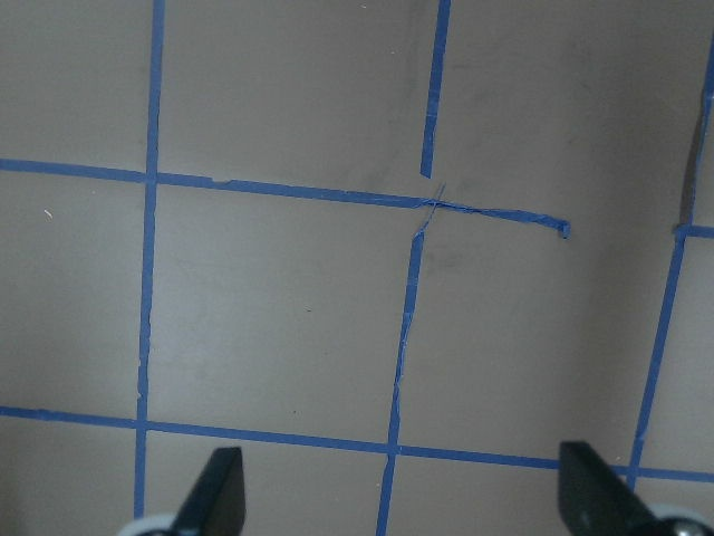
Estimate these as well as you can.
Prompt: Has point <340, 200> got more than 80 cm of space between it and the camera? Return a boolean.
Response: false

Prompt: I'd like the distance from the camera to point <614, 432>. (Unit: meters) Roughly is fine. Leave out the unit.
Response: 0.50

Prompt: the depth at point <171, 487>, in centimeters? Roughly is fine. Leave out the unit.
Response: 52

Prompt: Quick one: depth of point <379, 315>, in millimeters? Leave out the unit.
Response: 489

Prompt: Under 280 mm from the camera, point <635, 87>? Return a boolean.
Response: false

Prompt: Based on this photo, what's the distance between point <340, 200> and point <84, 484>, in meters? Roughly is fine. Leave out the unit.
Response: 0.38

